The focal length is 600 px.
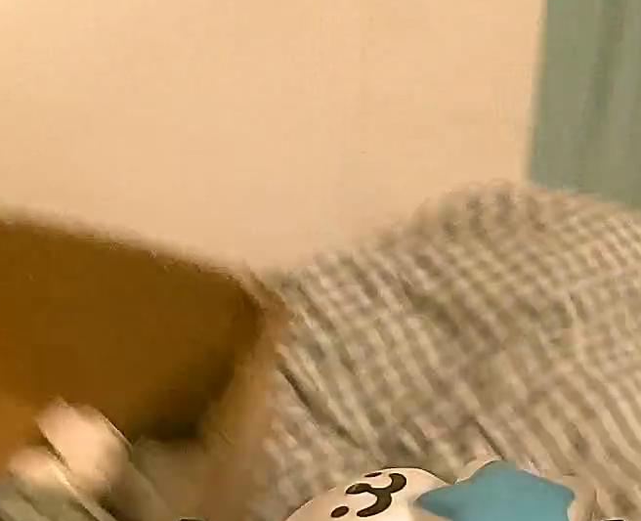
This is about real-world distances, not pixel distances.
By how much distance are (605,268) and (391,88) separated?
296mm

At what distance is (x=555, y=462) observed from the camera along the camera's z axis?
1.223ft

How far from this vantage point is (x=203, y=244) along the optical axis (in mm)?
539

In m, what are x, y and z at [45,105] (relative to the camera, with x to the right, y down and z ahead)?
(-0.208, -0.122, 0.407)

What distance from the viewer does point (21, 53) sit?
383mm

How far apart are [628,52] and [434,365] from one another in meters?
0.910

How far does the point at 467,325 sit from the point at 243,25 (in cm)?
32.2

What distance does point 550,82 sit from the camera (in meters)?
0.909

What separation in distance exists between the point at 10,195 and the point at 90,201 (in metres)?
0.069

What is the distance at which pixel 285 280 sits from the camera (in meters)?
0.515

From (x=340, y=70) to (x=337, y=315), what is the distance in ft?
0.825

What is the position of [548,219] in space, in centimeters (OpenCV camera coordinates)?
(21.2, -4.3, 53.2)

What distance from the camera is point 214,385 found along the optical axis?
353 mm

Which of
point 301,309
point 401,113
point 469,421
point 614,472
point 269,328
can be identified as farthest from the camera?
point 401,113

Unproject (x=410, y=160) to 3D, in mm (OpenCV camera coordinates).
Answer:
(102, -116, 681)

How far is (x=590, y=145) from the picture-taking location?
1.032 metres

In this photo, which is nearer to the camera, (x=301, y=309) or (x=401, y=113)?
(x=301, y=309)

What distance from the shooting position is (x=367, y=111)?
61.7 cm

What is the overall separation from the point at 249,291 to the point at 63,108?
9.14 inches

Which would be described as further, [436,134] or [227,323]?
[436,134]

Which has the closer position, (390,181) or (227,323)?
(227,323)

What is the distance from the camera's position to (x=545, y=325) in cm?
45.1

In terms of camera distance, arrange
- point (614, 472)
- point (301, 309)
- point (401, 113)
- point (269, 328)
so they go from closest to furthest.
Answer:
1. point (269, 328)
2. point (614, 472)
3. point (301, 309)
4. point (401, 113)
